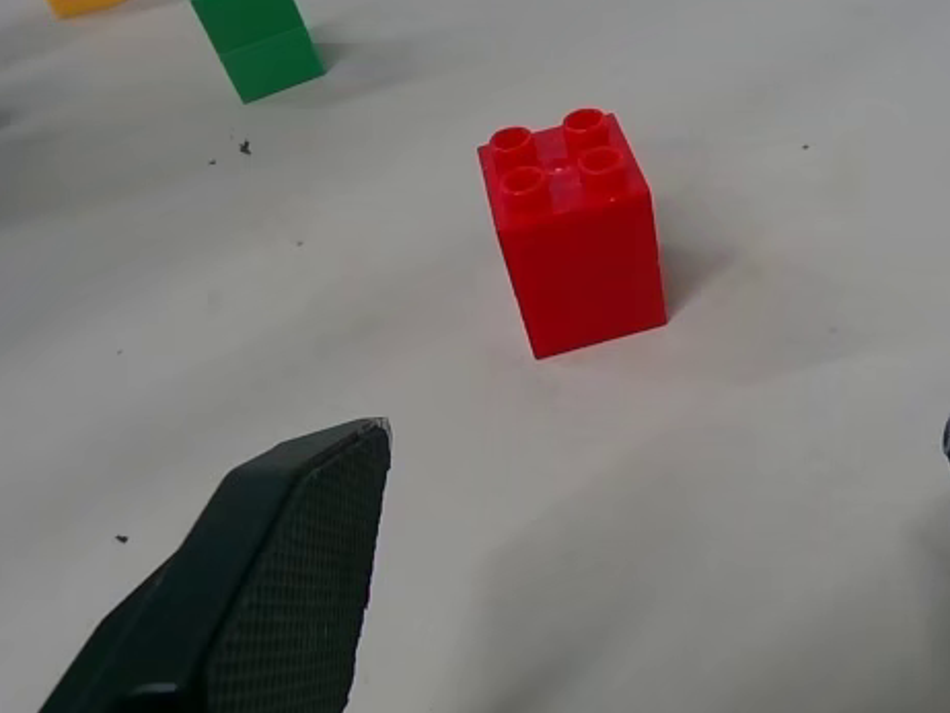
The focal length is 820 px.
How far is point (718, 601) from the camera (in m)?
0.127
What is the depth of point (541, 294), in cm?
16.3
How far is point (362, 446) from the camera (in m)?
0.091
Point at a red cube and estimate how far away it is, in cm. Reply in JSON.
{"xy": [576, 233], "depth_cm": 15.6}
